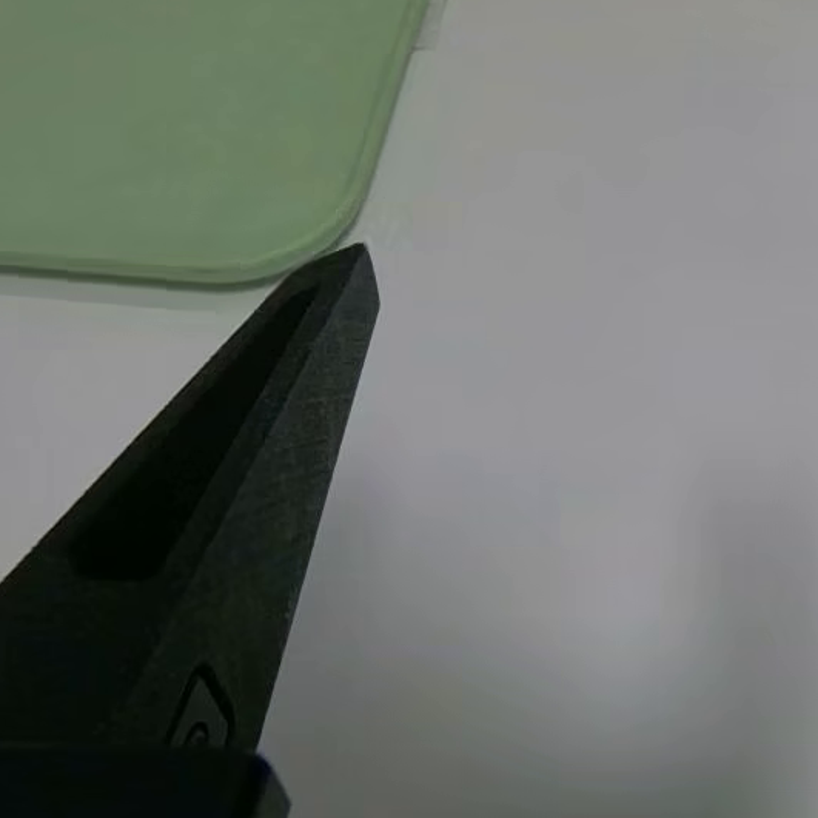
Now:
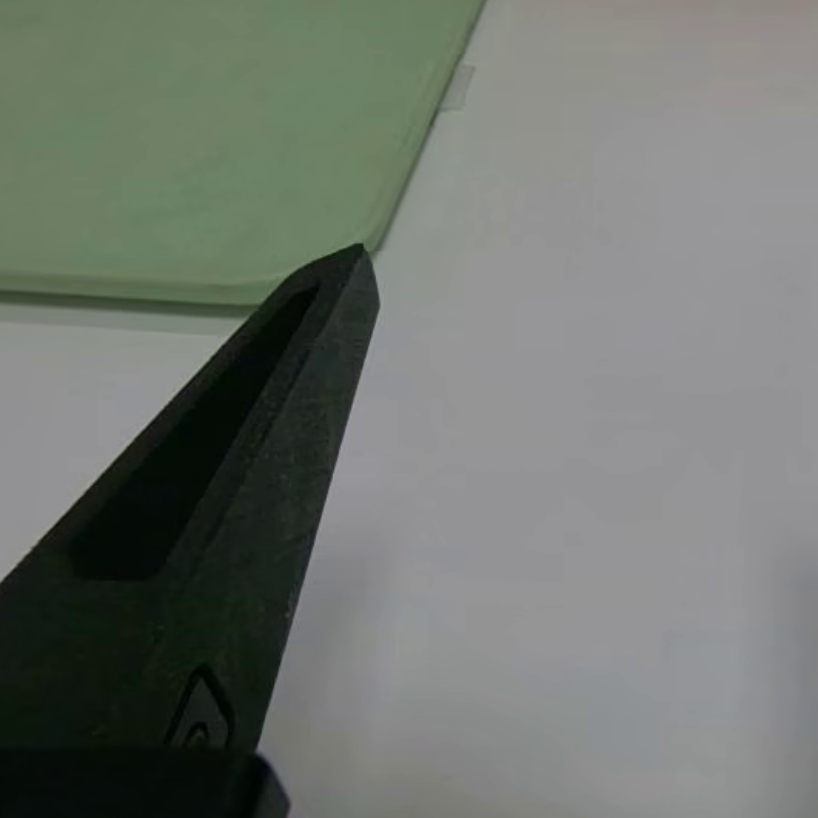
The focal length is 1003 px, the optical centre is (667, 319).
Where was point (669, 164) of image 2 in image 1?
[648, 115]
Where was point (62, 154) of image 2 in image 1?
[29, 99]
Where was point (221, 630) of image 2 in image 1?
on the gripper
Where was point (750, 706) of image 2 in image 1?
[716, 690]
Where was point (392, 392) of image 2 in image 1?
[381, 373]
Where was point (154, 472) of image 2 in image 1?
on the gripper
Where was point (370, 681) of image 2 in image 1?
[375, 668]
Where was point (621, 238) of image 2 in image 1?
[600, 202]
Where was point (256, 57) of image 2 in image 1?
out of view
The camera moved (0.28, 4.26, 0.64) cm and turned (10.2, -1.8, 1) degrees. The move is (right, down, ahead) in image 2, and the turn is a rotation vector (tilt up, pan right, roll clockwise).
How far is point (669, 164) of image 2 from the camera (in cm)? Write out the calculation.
Match in image 1: (648, 115)
Lens distortion: small
With the camera's turn undone = (648, 115) rotated by (-10.2, 1.8, -1) degrees = (678, 296)
Parallax in y = 296 - 164 = 132 px
Pixels from centre = 296 - 319 = -23 px
Depth = (focal length * move down - pixels from centre * move ahead) / parallax = (1003 * 4.26 - (-23) * 0.64) / 132 = (4272.78 - (-14.72)) / 132 = 4287.5 / 132 = 32.5 cm
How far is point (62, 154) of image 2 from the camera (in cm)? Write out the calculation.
Match in image 1: (29, 99)
Lens distortion: small
With the camera's turn undone = (29, 99) rotated by (-10.2, 1.8, -1) degrees = (83, 294)
Parallax in y = 294 - 154 = 140 px
Pixels from centre = 294 - 319 = -25 px
Depth = (focal length * move down - pixels from centre * move ahead) / parallax = (1003 * 4.26 - (-25) * 0.64) / 140 = (4272.78 - (-16)) / 140 = 4288.78 / 140 = 30.6 cm
